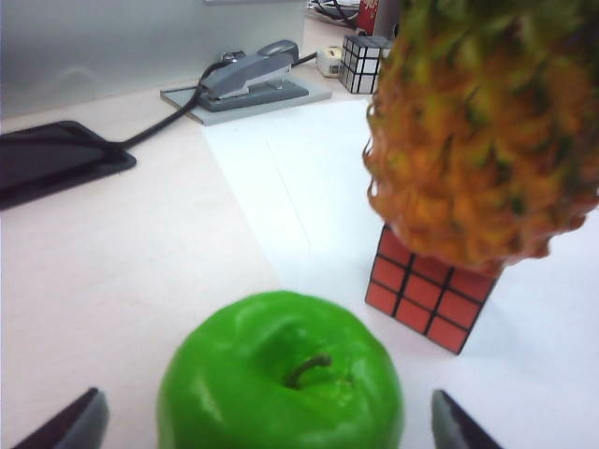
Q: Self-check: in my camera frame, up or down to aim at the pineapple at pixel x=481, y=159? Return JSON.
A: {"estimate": "up"}
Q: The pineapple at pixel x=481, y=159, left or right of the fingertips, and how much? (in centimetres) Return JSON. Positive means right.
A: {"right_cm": 6.9}
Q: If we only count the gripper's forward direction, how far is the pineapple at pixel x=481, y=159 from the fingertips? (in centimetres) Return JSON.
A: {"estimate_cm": 7.6}
